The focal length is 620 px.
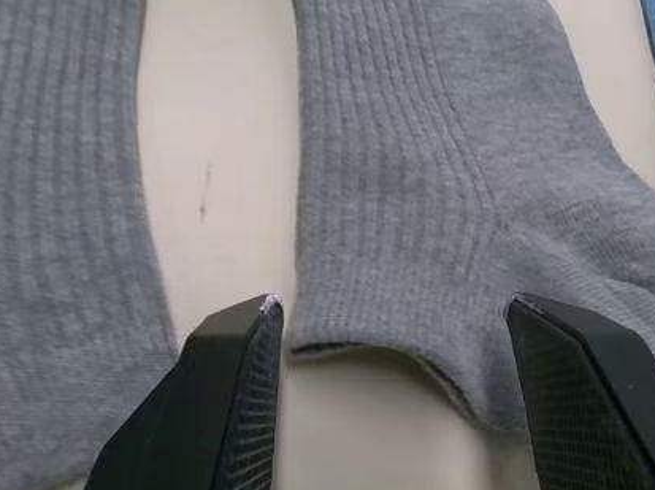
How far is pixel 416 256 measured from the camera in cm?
10.7

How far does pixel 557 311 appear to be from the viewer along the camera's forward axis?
84 millimetres

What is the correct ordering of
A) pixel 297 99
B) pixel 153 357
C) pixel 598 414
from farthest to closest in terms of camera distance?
pixel 297 99 → pixel 153 357 → pixel 598 414

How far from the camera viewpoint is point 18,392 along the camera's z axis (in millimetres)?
84

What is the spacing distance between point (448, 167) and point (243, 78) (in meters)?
0.045

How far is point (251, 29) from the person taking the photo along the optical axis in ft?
0.437

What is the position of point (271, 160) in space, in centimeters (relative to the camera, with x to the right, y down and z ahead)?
(-1.1, -1.6, 12.0)

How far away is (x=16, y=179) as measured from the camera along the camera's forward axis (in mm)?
98

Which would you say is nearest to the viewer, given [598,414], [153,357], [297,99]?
[598,414]

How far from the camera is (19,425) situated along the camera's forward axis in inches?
3.22

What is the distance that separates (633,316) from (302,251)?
0.200 ft

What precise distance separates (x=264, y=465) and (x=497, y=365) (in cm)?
4.4

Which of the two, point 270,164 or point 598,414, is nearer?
point 598,414

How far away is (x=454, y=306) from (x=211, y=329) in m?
0.045

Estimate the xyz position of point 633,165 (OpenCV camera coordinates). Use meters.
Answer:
(0.075, -0.019, 0.149)

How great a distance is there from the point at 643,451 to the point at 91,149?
92mm

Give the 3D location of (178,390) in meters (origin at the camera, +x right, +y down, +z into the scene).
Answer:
(-0.017, 0.016, 0.070)

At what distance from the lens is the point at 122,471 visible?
62 millimetres

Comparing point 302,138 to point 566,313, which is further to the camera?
point 302,138

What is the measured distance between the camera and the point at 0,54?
10.7 cm

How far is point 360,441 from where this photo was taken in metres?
0.100

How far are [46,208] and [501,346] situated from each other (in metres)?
0.077
